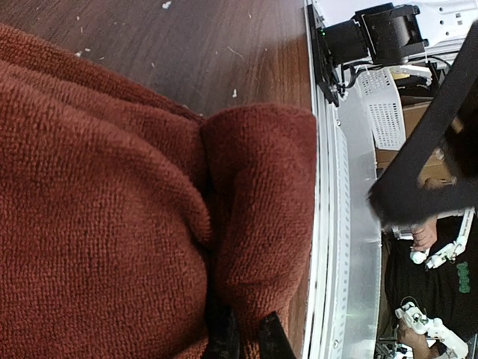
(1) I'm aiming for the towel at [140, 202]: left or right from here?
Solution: Left
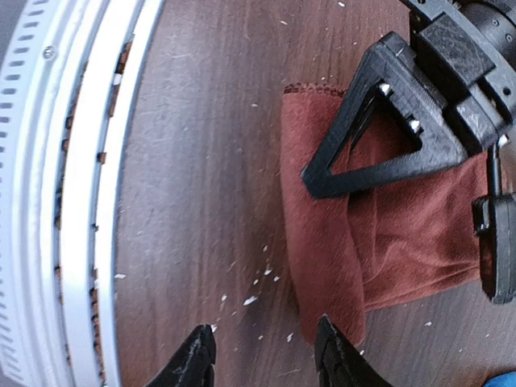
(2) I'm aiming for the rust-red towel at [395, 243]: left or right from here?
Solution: Right
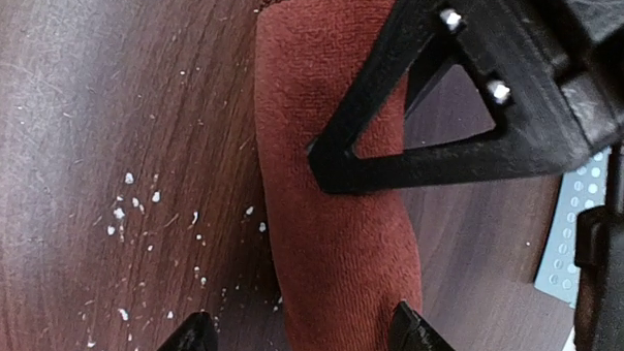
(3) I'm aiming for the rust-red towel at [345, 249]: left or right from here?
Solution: Right
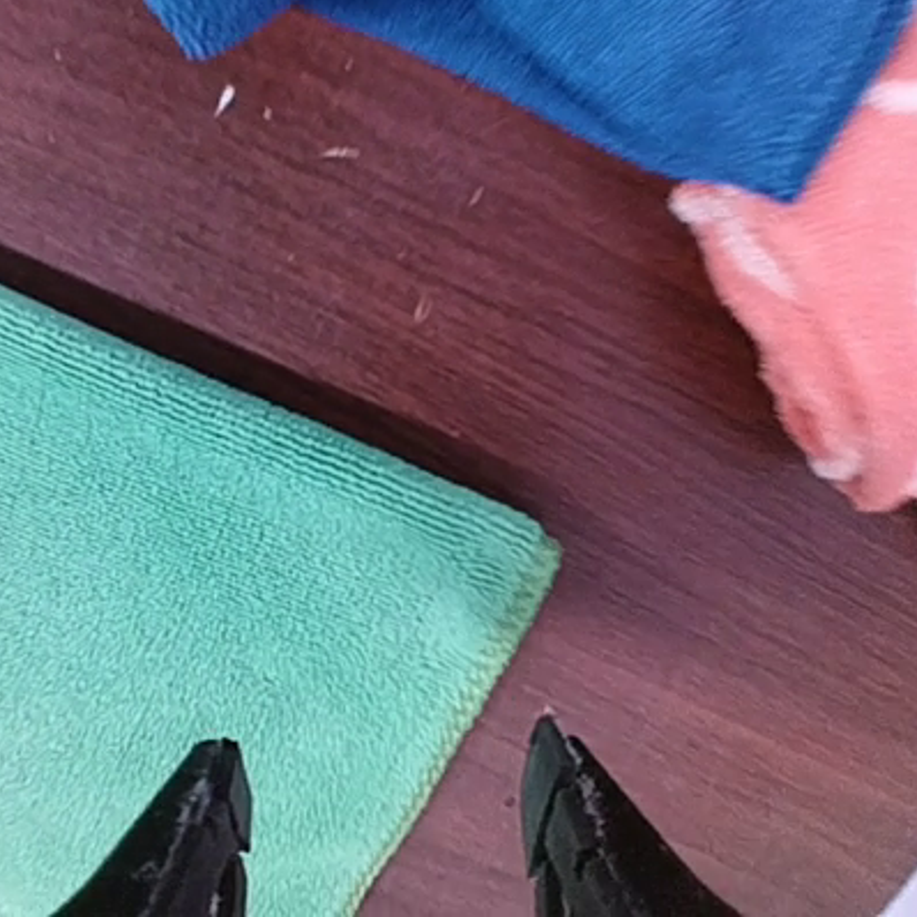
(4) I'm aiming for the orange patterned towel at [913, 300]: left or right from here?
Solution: Right
